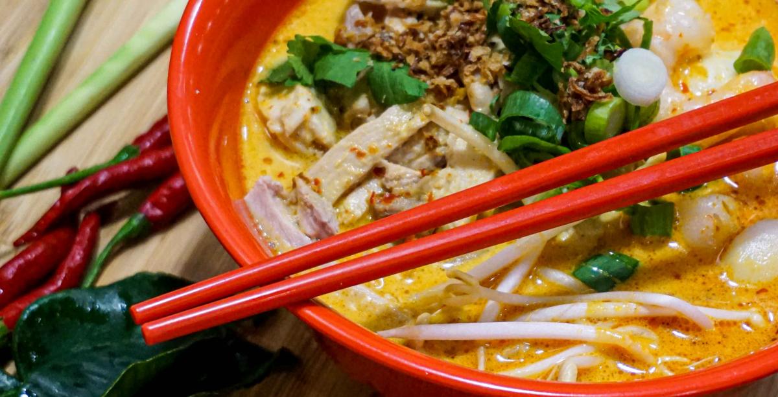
### quick q: the pork slice located at x=363, y=150 under 0.47 metres from the cam?
(1) No (2) Yes
2

### From the camera, how far is the spot at pixel x=424, y=149?
(1) 0.276 metres (2) 0.072 metres (3) 0.037 metres (4) 0.141 metres
1

### how far between the green herb garnish located at x=606, y=271 and the cilantro leaf located at x=393, y=85
(1) 0.033 metres (2) 0.154 metres (3) 0.072 metres
3

